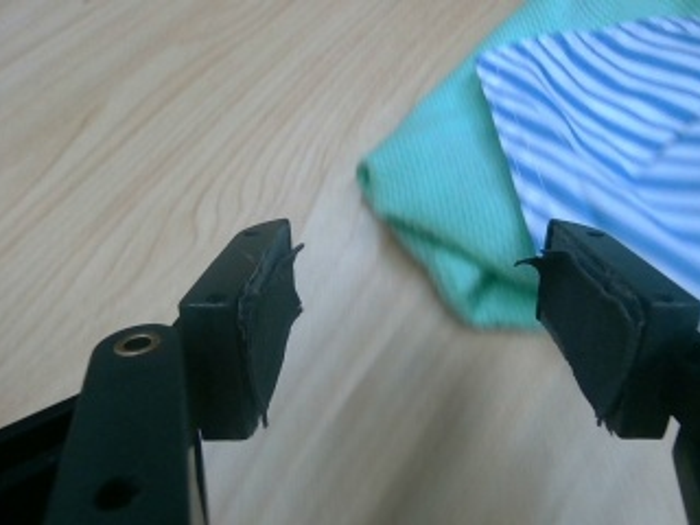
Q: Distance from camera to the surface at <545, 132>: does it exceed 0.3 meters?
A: no
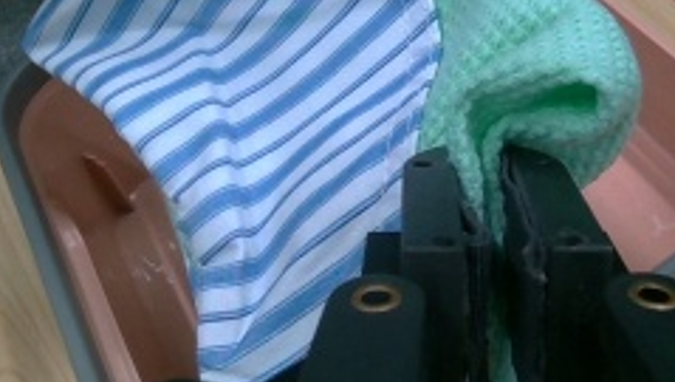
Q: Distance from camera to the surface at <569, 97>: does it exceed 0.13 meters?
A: no
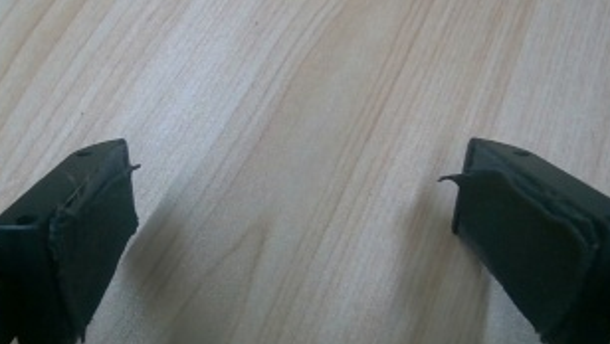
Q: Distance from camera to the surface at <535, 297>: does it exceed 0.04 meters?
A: yes
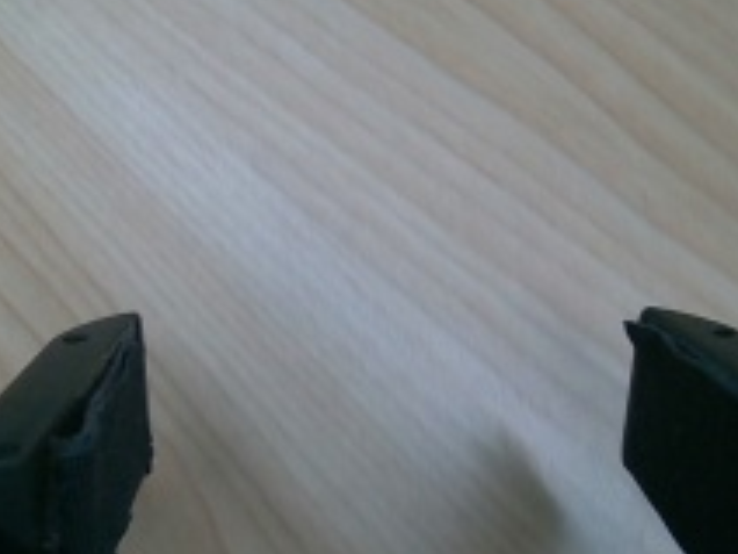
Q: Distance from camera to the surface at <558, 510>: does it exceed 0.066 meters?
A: yes
